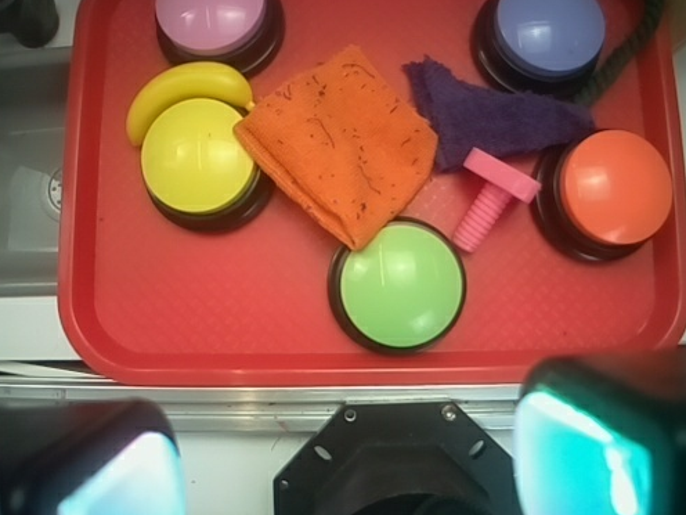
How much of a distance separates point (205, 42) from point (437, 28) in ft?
0.512

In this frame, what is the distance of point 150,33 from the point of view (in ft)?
1.026

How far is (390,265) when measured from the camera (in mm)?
263

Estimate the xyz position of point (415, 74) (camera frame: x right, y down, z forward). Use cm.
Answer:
(4.8, -12.1, 29.9)

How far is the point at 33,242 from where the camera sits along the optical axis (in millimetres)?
298

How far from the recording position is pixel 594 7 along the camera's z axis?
281 mm

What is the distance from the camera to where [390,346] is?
0.266 metres

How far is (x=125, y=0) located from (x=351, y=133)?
19.4 cm

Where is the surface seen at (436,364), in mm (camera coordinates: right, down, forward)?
(57, 66, 277)

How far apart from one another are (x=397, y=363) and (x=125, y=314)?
0.176m

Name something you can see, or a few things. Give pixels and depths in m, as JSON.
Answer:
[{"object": "pale pink dome button", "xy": [215, 10], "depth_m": 0.285}, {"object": "red tray", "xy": [215, 330], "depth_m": 0.289}, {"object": "small bright-pink toy bolt", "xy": [493, 195], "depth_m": 0.270}]

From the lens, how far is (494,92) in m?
0.288

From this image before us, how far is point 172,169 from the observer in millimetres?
271

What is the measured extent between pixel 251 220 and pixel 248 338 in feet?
0.247

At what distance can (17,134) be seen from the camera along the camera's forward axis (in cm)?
30.7
